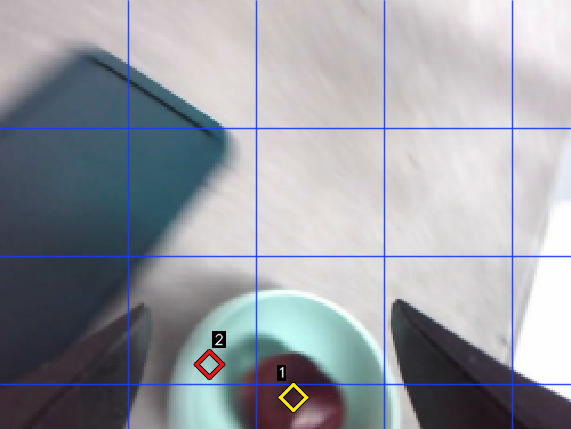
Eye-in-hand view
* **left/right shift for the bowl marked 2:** 0.042 metres left
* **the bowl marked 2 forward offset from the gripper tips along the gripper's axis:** 0.126 metres
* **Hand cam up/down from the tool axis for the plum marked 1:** down
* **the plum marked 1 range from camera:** 0.234 metres
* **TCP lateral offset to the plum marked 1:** 0.010 metres right
